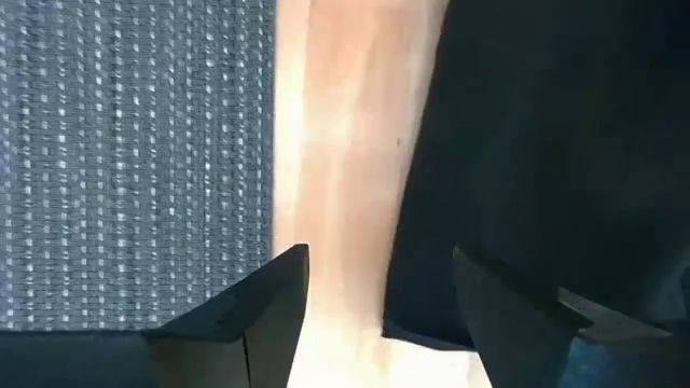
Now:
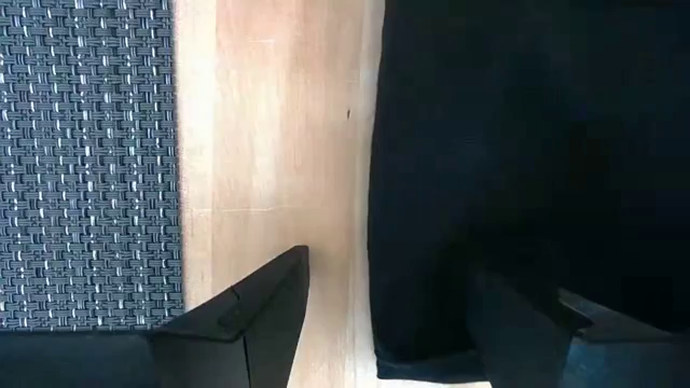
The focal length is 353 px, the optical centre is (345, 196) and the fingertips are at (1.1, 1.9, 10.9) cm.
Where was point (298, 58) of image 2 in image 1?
[362, 101]
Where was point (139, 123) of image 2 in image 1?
[247, 147]
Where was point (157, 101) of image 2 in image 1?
[260, 131]
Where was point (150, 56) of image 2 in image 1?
[257, 99]
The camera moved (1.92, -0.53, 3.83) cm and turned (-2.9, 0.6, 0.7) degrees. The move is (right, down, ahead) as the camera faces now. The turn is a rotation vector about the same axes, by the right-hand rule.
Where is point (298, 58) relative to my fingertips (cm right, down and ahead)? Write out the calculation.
Match in image 1: (362, 101)
Lens distortion: small
Corrected for the turn = (362, 101) rotated by (2.9, -0.6, -0.7) degrees = (357, 81)
Disparity in x = 357 - 298 = 59 px
Pixels from centre = 357 - 345 = 12 px
Depth = (focal length * move right - pixels from centre * move ahead) / disparity = (353 * 1.92 - 12 * 3.83) / 59 = (677.76 - 45.96) / 59 = 631.8 / 59 = 10.7 cm
Right of the camera = (x - centre x) * depth / focal length = (298 - 345) * 10.7 / 353 = -1.4 cm
Down from the camera = (y - centre y) * depth / focal length = (58 - 196) * 10.7 / 353 = -4.2 cm
Offset = (right, down, depth) - fingertips = (-1.4, -4.2, 10.7) - (1.1, 1.9, 10.9) = (-2.5, -6.1, -0.2) cm
Between the fingers? no
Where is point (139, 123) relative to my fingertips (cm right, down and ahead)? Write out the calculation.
Match in image 1: (247, 147)
Lens distortion: small
Corrected for the turn = (247, 147) rotated by (2.9, -0.6, -0.7) degrees = (241, 130)
Disparity in x = 241 - 139 = 102 px
Pixels from centre = 241 - 345 = -104 px
Depth = (focal length * move right - pixels from centre * move ahead) / disparity = (353 * 1.92 - (-104) * 3.83) / 102 = (677.76 - (-398.32)) / 102 = 1076.08 / 102 = 10.5 cm
Right of the camera = (x - centre x) * depth / focal length = (139 - 345) * 10.5 / 353 = -6.1 cm
Down from the camera = (y - centre y) * depth / focal length = (123 - 196) * 10.5 / 353 = -2.2 cm
Offset = (right, down, depth) - fingertips = (-6.1, -2.2, 10.5) - (1.1, 1.9, 10.9) = (-7.2, -4.1, -0.4) cm
Between the fingers? no
